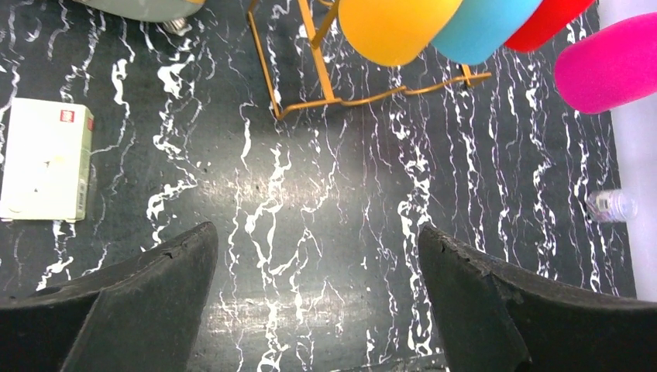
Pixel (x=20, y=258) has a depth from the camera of 32 cm.
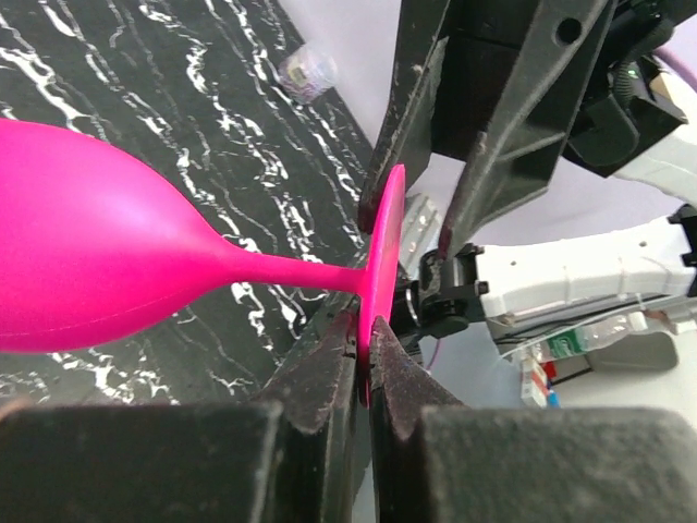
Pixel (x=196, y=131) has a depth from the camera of 46 cm.
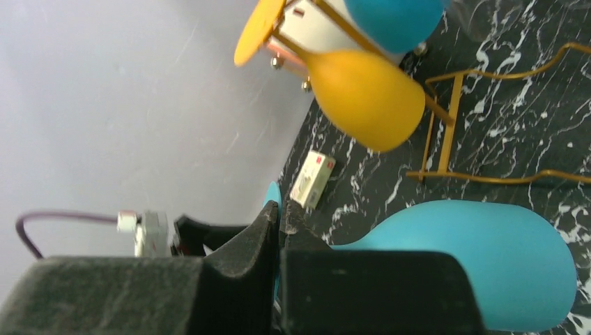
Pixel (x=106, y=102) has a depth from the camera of 59 cm.
